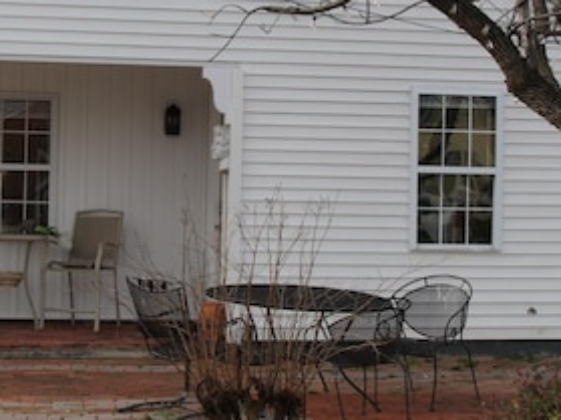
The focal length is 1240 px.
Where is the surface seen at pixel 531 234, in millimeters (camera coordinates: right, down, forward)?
(2315, 220, 11556)

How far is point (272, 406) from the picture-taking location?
578cm

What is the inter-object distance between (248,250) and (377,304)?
251cm

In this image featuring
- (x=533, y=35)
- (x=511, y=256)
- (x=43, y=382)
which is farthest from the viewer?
(x=511, y=256)

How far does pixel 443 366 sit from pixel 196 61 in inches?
138

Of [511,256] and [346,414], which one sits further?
[511,256]

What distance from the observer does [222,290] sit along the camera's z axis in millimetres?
7334

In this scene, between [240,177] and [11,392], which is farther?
[240,177]

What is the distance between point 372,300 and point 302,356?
282 centimetres

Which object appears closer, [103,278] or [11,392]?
[11,392]

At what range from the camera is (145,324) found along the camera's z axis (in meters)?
8.50

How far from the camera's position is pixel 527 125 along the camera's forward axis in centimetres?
1154

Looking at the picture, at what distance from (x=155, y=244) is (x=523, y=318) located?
3.76 metres

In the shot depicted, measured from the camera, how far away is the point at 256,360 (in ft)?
20.2

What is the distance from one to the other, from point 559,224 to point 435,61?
191 centimetres

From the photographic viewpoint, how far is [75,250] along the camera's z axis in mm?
12276

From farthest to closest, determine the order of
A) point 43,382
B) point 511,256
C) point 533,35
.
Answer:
1. point 511,256
2. point 43,382
3. point 533,35

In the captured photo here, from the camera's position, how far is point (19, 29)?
1051 centimetres

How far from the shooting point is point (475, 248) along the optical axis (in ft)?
37.5

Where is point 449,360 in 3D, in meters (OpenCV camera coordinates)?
(1.54, 1.38, 11.47)

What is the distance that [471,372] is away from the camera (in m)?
10.3

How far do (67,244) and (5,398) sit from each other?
3.66 meters

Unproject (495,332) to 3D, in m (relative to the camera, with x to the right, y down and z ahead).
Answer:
(1.97, 1.12, 11.50)
